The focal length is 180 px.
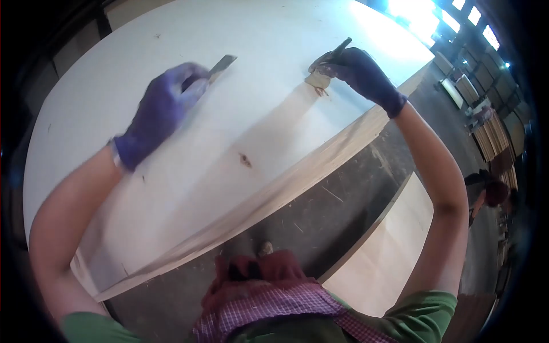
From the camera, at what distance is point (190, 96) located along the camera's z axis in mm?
191

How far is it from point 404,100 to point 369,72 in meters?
0.065

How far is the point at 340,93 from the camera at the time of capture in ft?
0.918

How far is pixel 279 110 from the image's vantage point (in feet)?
0.825

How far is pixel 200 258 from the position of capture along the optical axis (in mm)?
1202

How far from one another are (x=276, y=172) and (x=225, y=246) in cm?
128.7

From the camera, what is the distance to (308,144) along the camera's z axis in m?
0.234

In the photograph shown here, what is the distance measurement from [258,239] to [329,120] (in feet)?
4.215

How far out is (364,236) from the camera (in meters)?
1.167

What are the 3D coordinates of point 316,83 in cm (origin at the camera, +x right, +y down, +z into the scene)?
(8.0, -13.9, 26.5)

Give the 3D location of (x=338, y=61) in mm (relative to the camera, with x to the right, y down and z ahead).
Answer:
(107, -163, 222)

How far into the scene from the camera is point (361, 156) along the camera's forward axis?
5.501 ft

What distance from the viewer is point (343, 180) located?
5.084 feet

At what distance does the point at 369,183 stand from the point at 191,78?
1.808 m

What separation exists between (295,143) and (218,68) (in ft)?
0.519

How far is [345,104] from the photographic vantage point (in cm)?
26.9

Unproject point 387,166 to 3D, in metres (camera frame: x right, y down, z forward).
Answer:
(1.327, 0.005, 1.659)

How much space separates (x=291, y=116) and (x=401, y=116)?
166mm
